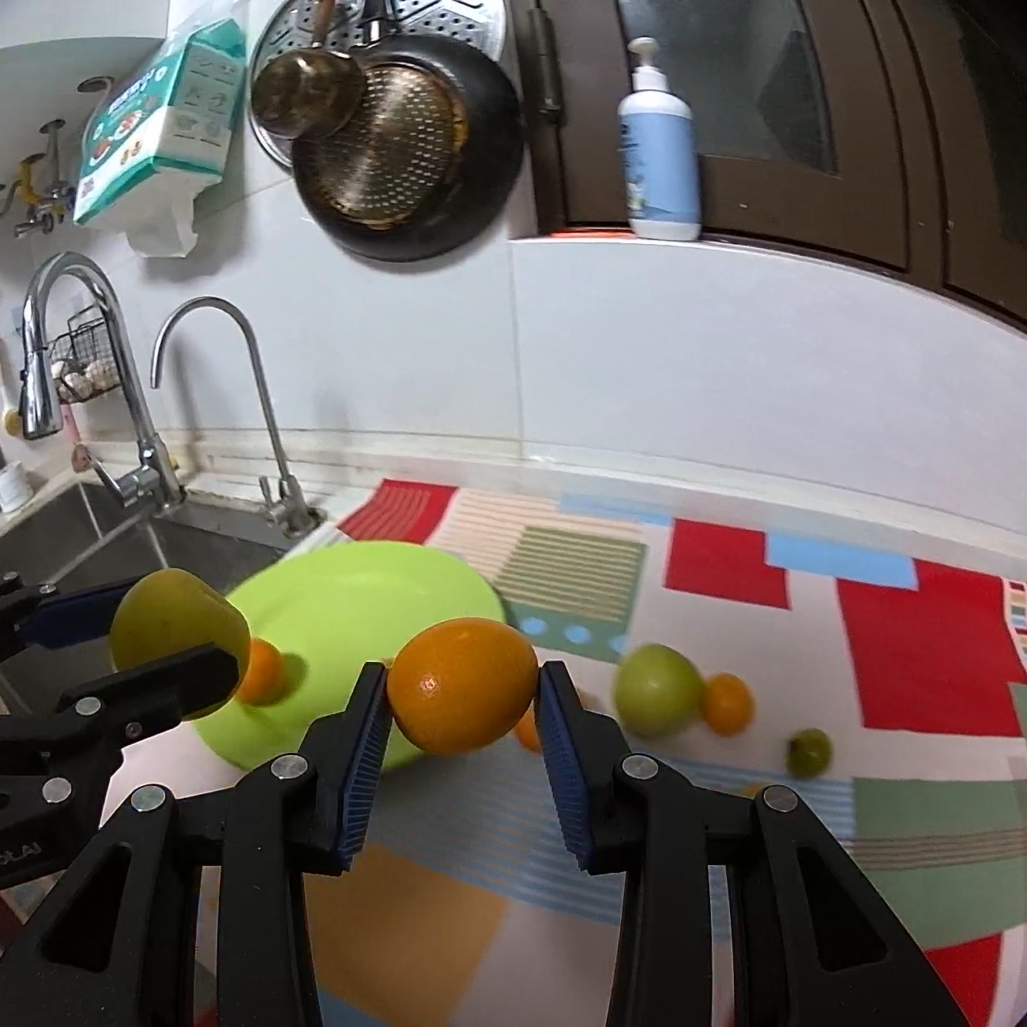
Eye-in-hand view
Operator: gripper aperture needed for the orange at (462, 682)? In mm, please. Format: JSON
Robot: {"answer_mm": 36}
Operator: Need the closer of the orange at (462, 682) and the large yellow-green fruit at (168, 615) to the camera. Format: JSON
Robot: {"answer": "orange"}
